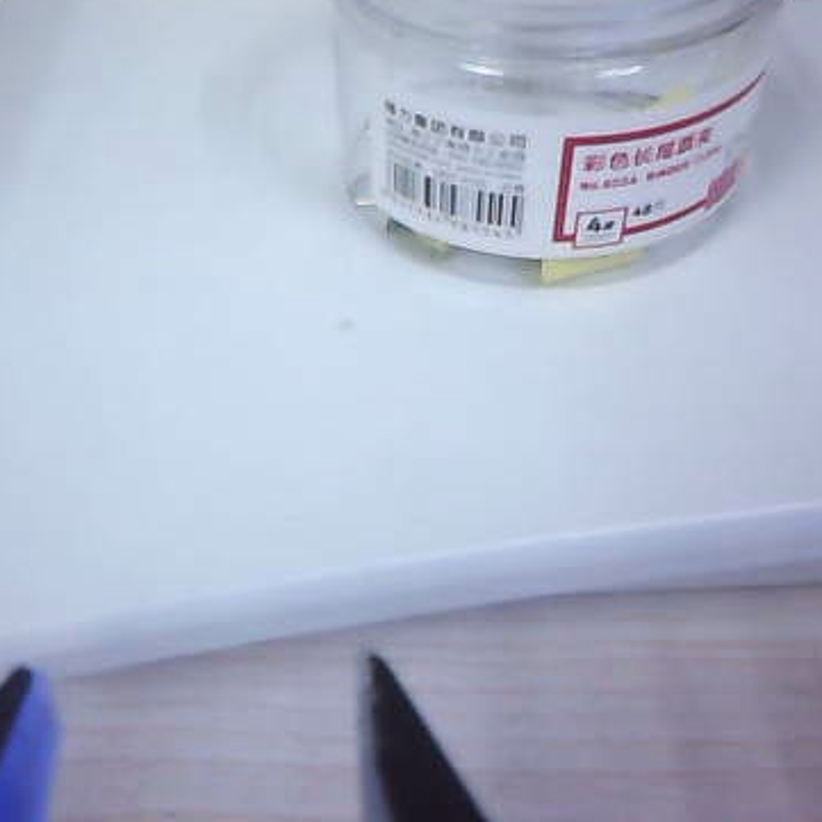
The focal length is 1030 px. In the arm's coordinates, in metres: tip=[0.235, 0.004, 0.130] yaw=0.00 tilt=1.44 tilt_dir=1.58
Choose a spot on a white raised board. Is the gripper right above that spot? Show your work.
White raised board: pixel (126, 390)
Going straight down, the gripper lands: below the picture
Error right in the picture ≈ -0.035 m
Error up in the picture ≈ 0.109 m
Picture right, in the arm's axes = (cos(yaw), sin(yaw)) = (cos(0.00), sin(0.00)) = (1.000, 0.000)
Picture up, in the arm's axes = (-sin(yaw), cos(yaw)) = (0.000, 1.000)
Move = error right * picture right + error up * picture up = -0.035 * (1.000, 0.000) + 0.109 * (0.000, 1.000) = (-0.035, 0.109) m
Goal = tip + move = (0.235, 0.004) + (-0.035, 0.109) = (0.200, 0.113) m
Distance to move = sqrt((-0.035)^2 + 0.109^2) = 0.114 m
Lined up (within 0.02 m)? 0.114 >= 0.02, so no
